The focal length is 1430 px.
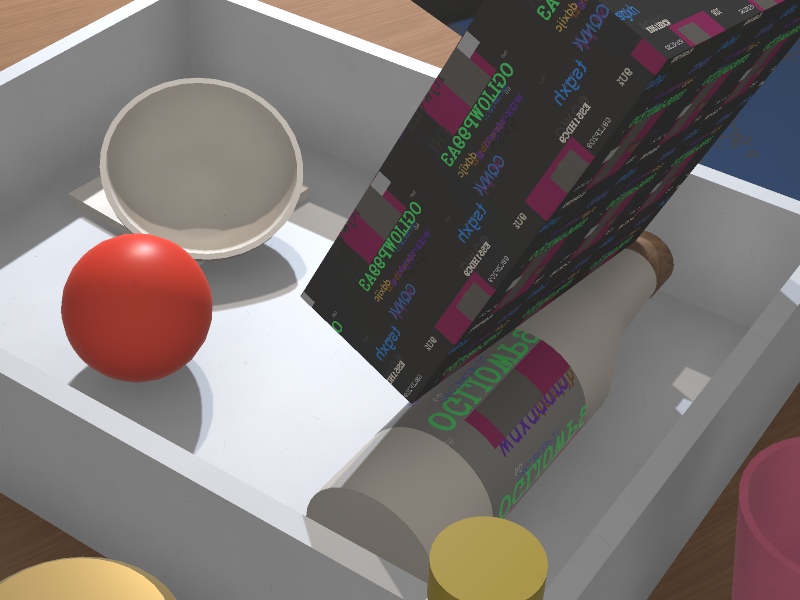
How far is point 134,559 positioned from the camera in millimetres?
561

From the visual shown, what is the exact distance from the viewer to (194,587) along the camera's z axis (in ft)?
1.789

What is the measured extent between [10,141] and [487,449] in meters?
0.327

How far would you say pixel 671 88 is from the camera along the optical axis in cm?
46.1

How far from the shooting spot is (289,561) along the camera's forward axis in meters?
0.497

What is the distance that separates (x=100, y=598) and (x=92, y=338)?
22.4 cm

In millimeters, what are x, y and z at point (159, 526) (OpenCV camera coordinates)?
(-90, 85, 537)

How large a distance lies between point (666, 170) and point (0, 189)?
1.153 feet

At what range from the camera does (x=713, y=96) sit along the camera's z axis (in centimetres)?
53.9

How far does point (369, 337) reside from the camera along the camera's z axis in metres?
0.520

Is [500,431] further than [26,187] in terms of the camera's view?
No

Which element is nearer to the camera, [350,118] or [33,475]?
[33,475]

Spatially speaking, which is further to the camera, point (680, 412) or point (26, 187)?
point (26, 187)

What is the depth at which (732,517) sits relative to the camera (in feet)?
1.984

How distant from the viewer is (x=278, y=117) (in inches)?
28.83

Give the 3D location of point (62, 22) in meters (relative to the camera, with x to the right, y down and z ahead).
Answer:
(-0.217, -0.178, 0.919)

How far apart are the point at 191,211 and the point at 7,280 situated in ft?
0.320
